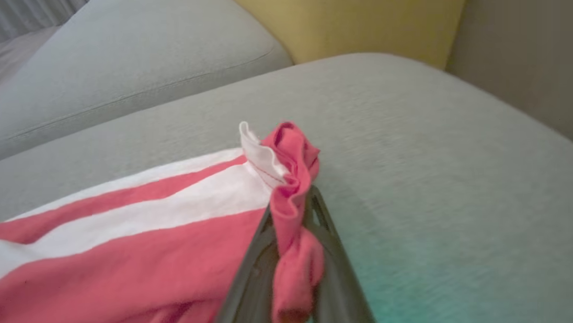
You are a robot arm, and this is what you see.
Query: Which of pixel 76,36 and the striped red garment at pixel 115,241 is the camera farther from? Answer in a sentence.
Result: Of pixel 76,36 and the striped red garment at pixel 115,241, the one farther from the camera is pixel 76,36.
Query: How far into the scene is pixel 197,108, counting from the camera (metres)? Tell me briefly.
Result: Measured from the camera, pixel 197,108 is 0.260 m away.
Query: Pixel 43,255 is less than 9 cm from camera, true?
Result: no
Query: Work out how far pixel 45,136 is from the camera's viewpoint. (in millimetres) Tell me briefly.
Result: Pixel 45,136 appears at a camera distance of 388 mm.
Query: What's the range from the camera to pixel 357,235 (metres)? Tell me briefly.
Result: Pixel 357,235 is at a depth of 0.134 m.
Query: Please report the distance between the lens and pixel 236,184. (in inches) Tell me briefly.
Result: Pixel 236,184 has a depth from the camera of 5.5 in.
